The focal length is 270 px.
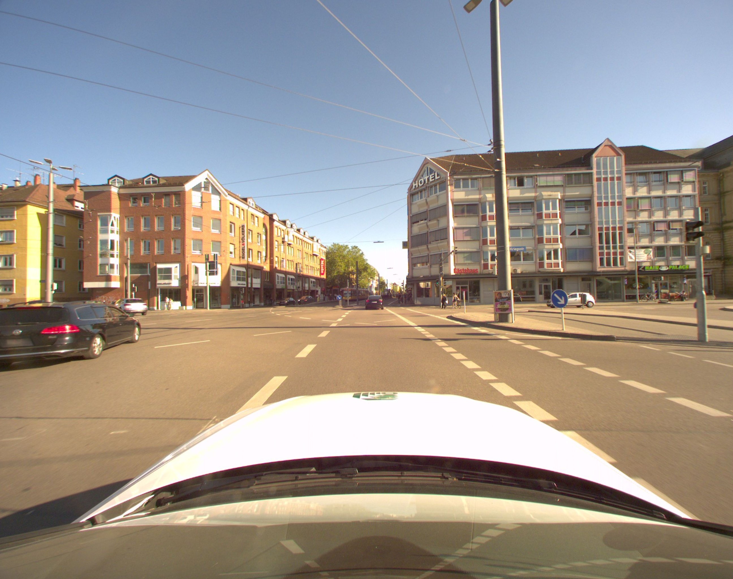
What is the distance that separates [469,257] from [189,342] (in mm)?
31187

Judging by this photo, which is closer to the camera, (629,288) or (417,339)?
(417,339)

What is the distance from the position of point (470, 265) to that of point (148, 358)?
108 ft

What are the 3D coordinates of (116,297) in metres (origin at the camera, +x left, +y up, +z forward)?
(35.19, -1.33, 37.80)

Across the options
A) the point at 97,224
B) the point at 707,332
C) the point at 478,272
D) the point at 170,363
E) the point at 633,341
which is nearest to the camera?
the point at 170,363

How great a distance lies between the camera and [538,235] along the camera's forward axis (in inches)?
1549

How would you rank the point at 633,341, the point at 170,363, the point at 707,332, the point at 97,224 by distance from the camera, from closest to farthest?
the point at 170,363 → the point at 633,341 → the point at 707,332 → the point at 97,224

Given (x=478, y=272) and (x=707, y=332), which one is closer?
(x=707, y=332)

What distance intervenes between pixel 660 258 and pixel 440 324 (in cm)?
3818

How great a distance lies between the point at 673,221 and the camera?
32554mm

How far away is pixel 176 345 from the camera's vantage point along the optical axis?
8783 millimetres

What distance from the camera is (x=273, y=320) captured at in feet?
57.9

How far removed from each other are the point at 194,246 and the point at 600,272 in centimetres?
5548

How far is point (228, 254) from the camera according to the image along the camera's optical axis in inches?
1623

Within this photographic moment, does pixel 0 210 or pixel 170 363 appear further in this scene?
pixel 0 210

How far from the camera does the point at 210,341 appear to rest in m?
9.19

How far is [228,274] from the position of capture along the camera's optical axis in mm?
41038

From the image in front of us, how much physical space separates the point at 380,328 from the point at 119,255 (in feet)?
146

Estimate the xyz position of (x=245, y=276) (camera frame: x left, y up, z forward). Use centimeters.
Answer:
(2072, 179, 4498)

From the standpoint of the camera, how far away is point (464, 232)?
3415 centimetres

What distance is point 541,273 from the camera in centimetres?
3343

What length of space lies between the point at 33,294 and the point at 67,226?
1088cm

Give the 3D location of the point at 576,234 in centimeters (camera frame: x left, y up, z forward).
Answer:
(-2720, 704, 3644)
